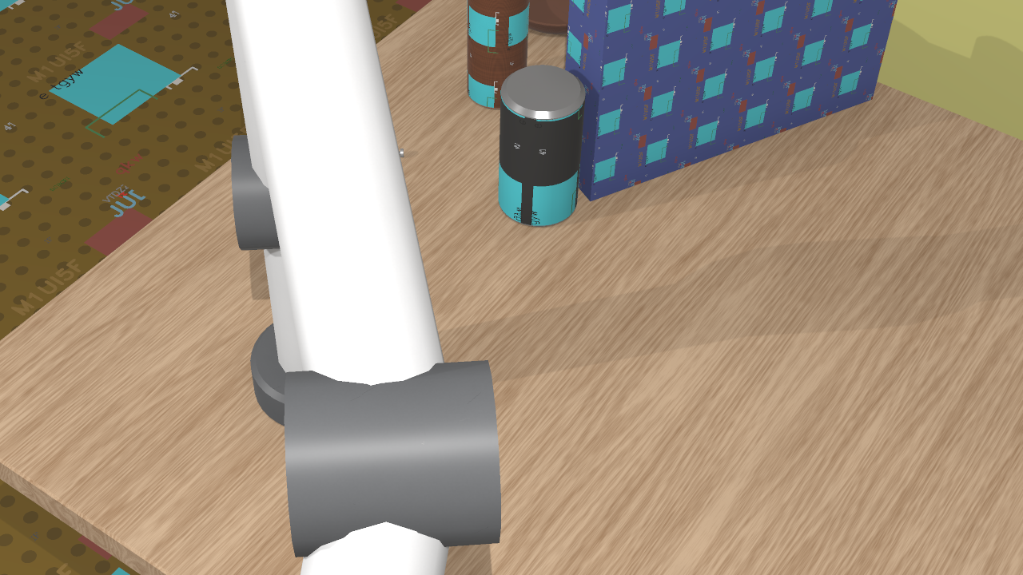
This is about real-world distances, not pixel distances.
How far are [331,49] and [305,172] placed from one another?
5.4 cm

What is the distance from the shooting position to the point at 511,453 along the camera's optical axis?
3.486 feet

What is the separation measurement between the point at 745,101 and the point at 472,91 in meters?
0.241

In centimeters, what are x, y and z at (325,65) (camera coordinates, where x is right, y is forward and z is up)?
(-7.6, 61.1, 9.1)

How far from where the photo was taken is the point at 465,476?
56.2cm

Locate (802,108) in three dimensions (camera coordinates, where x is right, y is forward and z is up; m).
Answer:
(0.255, 1.306, 0.158)

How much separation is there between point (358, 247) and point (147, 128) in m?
1.883

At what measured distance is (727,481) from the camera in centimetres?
105.0

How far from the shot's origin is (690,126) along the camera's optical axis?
1246mm

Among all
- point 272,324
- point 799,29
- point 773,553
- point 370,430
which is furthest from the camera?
point 799,29

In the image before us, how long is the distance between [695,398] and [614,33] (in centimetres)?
28.3

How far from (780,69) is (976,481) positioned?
0.392 metres

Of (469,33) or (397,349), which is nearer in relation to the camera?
(397,349)

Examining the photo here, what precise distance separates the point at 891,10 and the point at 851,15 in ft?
0.152

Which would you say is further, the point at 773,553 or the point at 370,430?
the point at 773,553

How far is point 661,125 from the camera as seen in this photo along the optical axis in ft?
4.025

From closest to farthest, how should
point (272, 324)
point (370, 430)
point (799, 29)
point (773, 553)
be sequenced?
point (370, 430) < point (773, 553) < point (272, 324) < point (799, 29)

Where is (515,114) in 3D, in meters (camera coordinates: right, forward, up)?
(0.003, 1.144, 0.133)

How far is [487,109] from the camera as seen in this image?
1.328 meters

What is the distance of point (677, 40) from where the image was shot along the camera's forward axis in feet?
3.829

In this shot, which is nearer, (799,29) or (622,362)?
(622,362)

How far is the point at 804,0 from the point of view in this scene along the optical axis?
3.973 ft

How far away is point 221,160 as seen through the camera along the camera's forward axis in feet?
7.664
